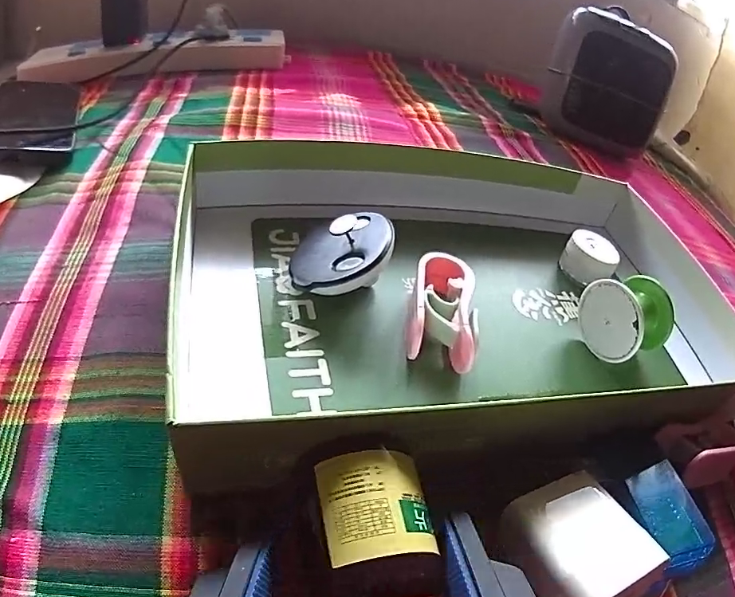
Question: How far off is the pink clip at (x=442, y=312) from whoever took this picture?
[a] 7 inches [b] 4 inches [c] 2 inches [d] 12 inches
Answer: a

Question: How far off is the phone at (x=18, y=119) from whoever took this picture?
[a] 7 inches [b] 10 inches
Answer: b

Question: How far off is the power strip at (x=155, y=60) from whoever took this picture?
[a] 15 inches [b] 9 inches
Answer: a

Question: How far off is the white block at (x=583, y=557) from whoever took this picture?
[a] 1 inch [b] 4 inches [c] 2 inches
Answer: b

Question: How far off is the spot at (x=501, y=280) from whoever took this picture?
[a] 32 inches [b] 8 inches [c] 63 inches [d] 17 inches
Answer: b

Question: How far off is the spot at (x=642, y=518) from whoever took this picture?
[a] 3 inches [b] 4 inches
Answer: b

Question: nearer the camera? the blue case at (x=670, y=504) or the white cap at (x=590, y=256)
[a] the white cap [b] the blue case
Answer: b

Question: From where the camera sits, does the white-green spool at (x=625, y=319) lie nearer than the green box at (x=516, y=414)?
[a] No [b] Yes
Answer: a

